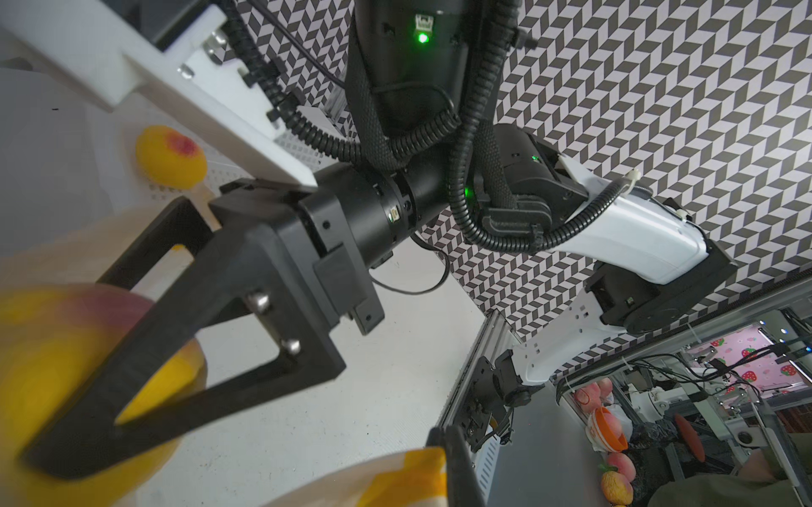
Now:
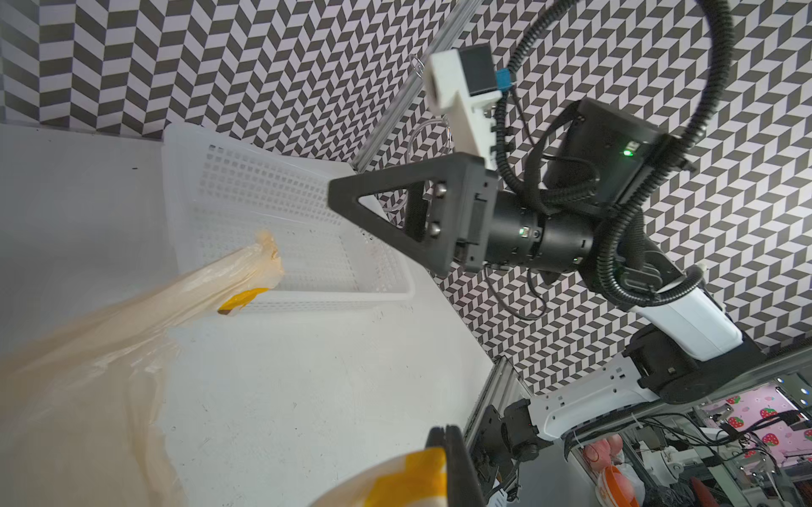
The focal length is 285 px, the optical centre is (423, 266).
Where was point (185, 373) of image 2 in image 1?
hidden
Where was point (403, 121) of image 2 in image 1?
hidden
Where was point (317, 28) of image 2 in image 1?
out of view
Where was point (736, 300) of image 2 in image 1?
[733, 238]
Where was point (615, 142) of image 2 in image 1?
moved
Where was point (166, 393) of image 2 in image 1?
hidden
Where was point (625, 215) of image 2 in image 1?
moved
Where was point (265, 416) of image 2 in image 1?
hidden
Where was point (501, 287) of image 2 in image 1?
hidden
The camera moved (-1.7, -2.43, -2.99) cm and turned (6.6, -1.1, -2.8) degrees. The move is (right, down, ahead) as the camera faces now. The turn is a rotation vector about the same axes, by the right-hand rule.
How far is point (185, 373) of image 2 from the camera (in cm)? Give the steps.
In image 1: hidden, so can't triangulate
Depth ≈ 33.0 cm
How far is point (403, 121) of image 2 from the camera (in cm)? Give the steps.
In image 1: hidden, so can't triangulate
Depth ≈ 81.3 cm
